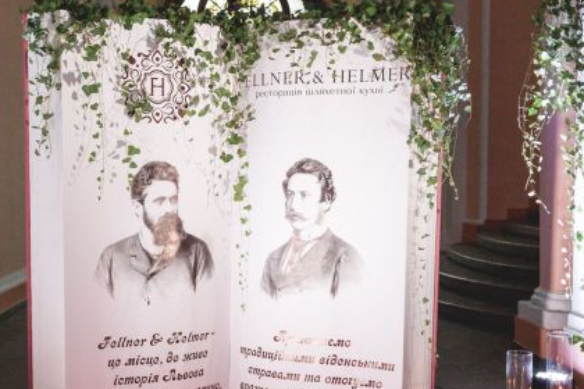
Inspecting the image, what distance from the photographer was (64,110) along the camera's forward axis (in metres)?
3.75

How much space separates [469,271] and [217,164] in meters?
4.08

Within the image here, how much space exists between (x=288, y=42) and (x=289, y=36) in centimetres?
4

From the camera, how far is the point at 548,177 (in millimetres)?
5014

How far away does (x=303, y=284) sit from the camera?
4093mm

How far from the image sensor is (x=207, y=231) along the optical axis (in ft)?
13.5

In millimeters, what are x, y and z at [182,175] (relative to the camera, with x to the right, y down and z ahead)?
(-591, -100, 4020)

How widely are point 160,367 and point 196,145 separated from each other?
1231 mm

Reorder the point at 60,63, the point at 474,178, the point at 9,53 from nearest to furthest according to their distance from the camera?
the point at 60,63, the point at 9,53, the point at 474,178

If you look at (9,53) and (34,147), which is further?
(9,53)

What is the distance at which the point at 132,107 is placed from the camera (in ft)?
12.7

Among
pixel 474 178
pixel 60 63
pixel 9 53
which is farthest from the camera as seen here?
pixel 474 178

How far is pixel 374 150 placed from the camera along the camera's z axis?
13.1 ft

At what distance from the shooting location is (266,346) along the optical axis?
13.7ft

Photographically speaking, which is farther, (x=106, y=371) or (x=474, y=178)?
(x=474, y=178)

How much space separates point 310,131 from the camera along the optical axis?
4050 millimetres

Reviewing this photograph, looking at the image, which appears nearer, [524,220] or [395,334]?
[395,334]

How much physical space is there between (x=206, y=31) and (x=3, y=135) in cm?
371

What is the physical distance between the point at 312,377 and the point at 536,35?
2.41m

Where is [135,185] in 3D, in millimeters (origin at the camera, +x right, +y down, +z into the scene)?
(-829, -47, 3921)

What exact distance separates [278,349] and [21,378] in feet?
5.80

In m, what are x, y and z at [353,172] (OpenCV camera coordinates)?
(0.32, -0.11, 4.02)

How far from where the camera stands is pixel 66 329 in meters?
3.74
